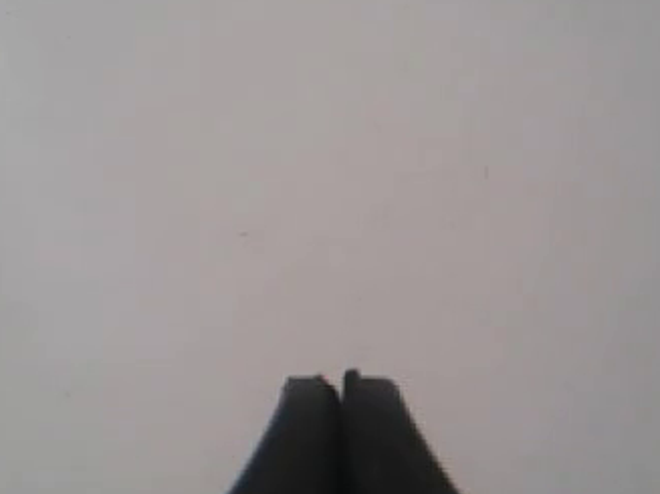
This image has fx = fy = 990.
Operator: How far off is pixel (346, 432) from pixel (15, 249)?
1) 39.2 cm 2) 26.5 cm
Robot: 2) 26.5 cm
Operator: How far does pixel (170, 158) lie from the point of view of this shot?
1) 3.6 cm 2) 37.0 cm 3) 7.8 cm 4) 17.0 cm
Robot: 2) 37.0 cm
Operator: Between pixel (416, 111) and pixel (346, 432), which is nearer the lens?
1) pixel (416, 111) 2) pixel (346, 432)
Robot: 2) pixel (346, 432)
Operator: How far does the camera sit from pixel (271, 132)?
1) 21.1 cm 2) 37.7 cm
Robot: 2) 37.7 cm
